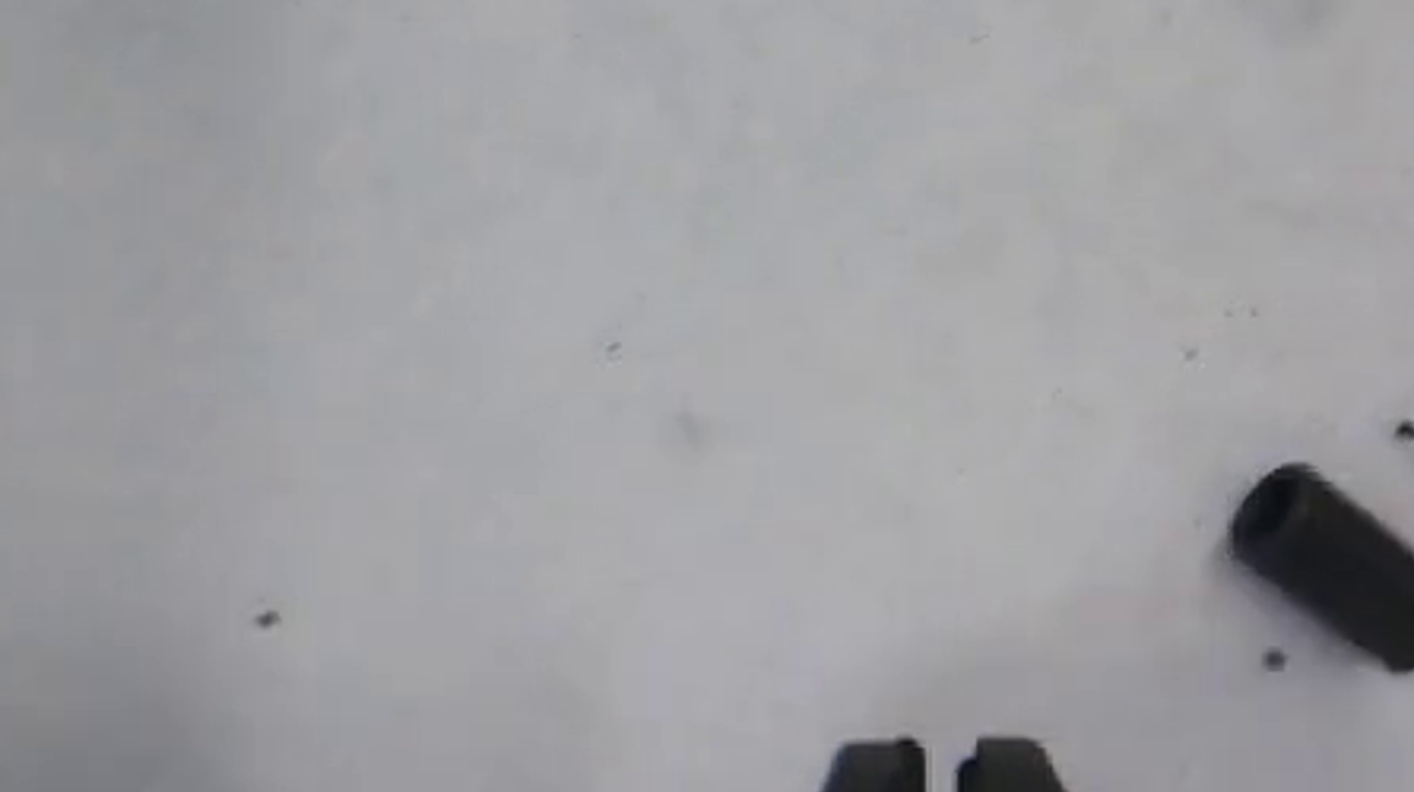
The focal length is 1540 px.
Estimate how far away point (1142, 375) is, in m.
0.249
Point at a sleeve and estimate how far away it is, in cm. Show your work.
Location: (1352, 565)
Edges: (1312, 616), (1383, 523)
Apparent size = sqrt((1383 - 1312)**2 + (616 - 523)**2) = 117 px
True size ~ 1.9 cm
Depth = focal length * true size / apparent size = 1540 * 1.9 / 117 = 25.0 cm
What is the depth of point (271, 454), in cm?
21.3
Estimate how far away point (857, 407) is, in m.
0.236
